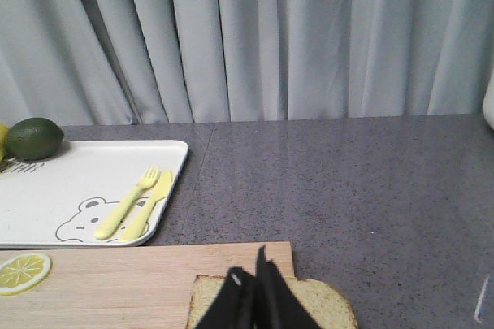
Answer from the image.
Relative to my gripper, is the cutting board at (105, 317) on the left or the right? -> Looks like left.
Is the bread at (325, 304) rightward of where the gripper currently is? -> yes
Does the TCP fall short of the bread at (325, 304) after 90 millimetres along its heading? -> yes
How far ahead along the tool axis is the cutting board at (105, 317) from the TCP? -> Around 20.4 centimetres forward.
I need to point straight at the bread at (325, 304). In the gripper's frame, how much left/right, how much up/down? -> Shift 6.4 centimetres right and 14.5 centimetres down.
